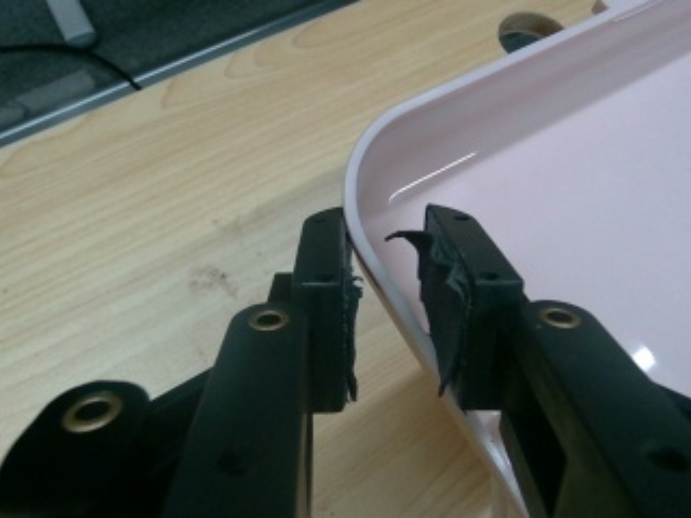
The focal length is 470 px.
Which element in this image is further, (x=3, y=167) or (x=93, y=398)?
(x=3, y=167)

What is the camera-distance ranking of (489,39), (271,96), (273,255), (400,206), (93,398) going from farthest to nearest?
(489,39), (271,96), (273,255), (400,206), (93,398)

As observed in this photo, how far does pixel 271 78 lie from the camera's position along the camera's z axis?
28.1cm

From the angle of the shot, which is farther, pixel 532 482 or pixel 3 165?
pixel 3 165

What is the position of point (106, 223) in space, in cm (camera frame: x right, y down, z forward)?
(-12.2, -1.8, 24.0)

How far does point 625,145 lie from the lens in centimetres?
17.8

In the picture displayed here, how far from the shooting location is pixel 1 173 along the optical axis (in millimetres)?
248

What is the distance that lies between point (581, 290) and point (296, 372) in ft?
0.431

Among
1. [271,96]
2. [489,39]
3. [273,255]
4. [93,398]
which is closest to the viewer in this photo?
[93,398]

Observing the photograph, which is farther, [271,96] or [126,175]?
[271,96]

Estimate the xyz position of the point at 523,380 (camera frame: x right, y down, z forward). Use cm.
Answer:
(2.9, 2.0, 7.5)

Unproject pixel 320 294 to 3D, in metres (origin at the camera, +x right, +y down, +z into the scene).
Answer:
(-0.004, 0.006, 0.082)

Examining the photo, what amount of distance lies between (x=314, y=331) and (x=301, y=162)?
18.9 cm

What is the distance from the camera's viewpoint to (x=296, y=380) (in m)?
0.063

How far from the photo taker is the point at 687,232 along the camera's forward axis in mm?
170

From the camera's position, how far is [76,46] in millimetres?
1109

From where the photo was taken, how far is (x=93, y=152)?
255mm

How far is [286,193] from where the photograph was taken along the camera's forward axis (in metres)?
0.252

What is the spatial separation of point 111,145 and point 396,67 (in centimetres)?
17.3

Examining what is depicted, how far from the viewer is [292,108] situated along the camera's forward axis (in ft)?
0.897

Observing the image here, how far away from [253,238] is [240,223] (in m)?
0.011

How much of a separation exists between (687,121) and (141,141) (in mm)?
261

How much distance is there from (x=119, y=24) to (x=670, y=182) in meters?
1.311
